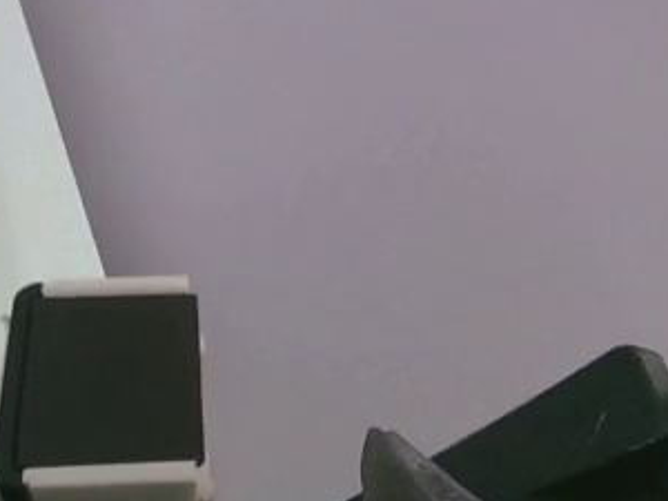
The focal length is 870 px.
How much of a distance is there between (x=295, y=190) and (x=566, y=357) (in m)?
0.291

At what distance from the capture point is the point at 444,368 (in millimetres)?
830

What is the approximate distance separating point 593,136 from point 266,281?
1.005 feet

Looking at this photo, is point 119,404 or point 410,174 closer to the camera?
point 119,404

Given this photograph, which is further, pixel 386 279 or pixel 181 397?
pixel 386 279

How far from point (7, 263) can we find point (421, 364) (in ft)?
1.368

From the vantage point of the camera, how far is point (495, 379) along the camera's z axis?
83.0cm

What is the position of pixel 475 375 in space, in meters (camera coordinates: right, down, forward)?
(0.131, 0.118, 0.830)

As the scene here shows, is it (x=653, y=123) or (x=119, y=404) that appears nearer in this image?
(x=119, y=404)

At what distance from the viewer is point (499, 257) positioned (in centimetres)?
79.8

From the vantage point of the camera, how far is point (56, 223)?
2.134 ft

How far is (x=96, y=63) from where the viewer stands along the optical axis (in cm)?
75.1

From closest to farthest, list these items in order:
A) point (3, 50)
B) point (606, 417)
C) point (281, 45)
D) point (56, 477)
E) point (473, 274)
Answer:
point (56, 477) → point (606, 417) → point (3, 50) → point (281, 45) → point (473, 274)

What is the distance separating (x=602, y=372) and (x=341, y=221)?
61.1cm

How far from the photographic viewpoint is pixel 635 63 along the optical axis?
747 mm

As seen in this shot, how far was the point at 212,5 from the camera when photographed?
2.422 feet

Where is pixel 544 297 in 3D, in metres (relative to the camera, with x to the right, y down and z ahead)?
(0.187, 0.043, 0.808)

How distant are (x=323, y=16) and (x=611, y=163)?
0.890 ft

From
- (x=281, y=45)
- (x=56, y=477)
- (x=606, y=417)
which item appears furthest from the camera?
(x=281, y=45)

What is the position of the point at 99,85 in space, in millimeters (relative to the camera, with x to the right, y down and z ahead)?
(-206, -145, 756)

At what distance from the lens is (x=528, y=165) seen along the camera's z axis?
773mm

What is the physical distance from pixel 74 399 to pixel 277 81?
0.682m

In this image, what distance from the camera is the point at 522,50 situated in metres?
0.745
